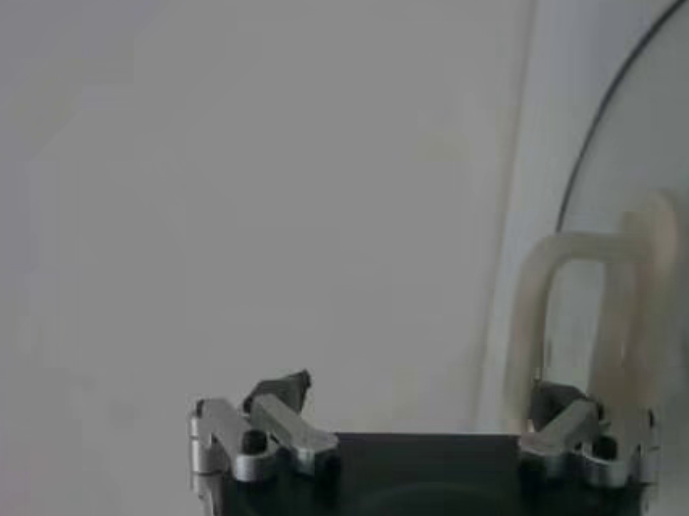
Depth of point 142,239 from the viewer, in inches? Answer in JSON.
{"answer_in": 18.3}
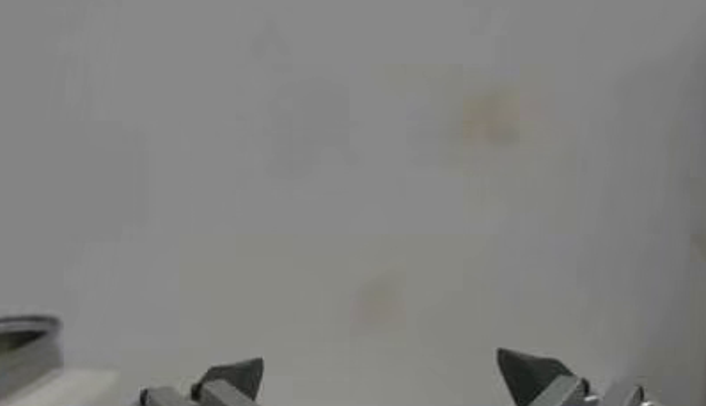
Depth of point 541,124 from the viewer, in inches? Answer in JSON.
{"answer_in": 26.0}
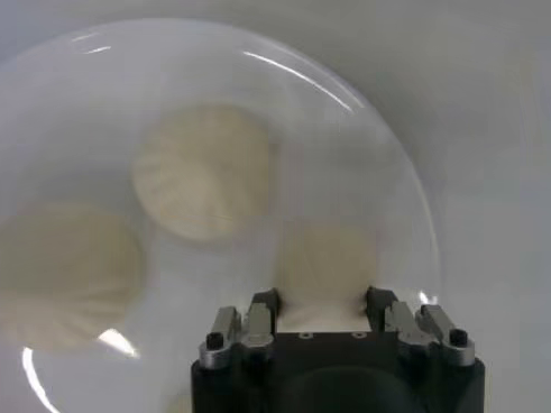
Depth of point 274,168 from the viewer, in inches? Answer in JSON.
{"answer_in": 9.5}
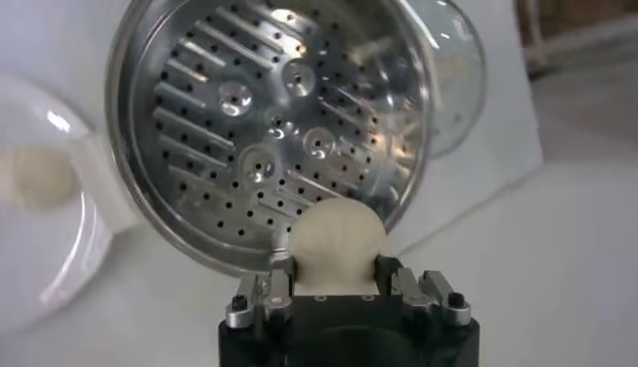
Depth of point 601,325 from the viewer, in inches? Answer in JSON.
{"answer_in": 13.9}
